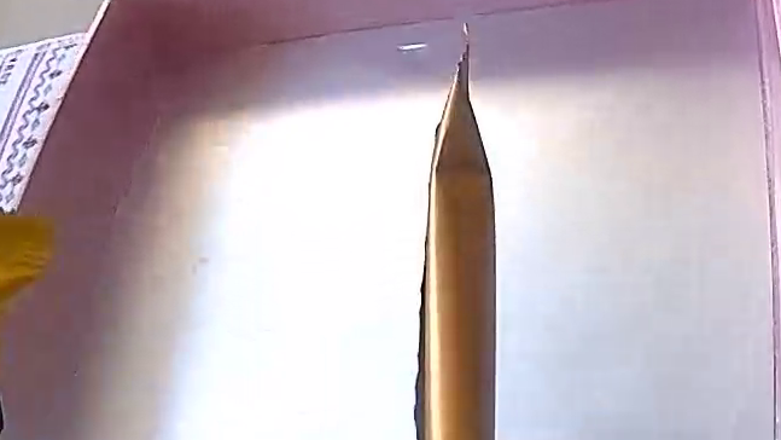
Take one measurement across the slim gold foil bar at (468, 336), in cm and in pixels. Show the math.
Real span ≈ 1.1 cm
Edge pixels: (421, 336), (496, 336)
Span in pixels = 496 - 421 = 75 px
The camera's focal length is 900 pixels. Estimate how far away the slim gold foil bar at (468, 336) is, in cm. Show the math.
Depth = focal length * real span / span in pixels = 900 * 1.1 / 75 = 13.2 cm
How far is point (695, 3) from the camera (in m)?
0.294
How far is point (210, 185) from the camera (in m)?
0.328
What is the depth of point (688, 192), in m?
0.265
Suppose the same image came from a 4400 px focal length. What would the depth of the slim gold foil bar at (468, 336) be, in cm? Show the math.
Depth = focal length * real span / span in pixels = 4400 * 1.1 / 75 = 64.5 cm
